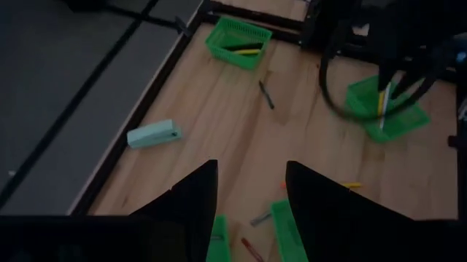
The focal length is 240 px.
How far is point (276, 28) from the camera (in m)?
0.707
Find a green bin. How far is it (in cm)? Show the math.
Pixel: (234, 33)
Edge pixels: (229, 62), (244, 22)
Size in the image = sqrt((244 - 229)^2 + (62 - 22)^2) = 43 px
Real size: about 12.3 cm
Depth = focal length * real size / size in the image = 240 * 12.3 / 43 = 68.7 cm
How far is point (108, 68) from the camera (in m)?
1.729
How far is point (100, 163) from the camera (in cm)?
53.5
